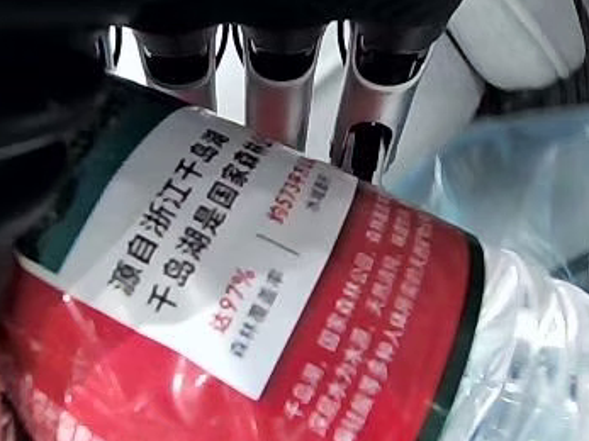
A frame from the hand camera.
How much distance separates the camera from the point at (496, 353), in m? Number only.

0.088

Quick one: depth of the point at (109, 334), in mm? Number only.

78

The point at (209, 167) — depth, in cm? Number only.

8.4

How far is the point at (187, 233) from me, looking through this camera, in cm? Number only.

8.2

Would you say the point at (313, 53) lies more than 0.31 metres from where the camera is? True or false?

false

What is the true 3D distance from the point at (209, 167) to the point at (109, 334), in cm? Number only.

3.1

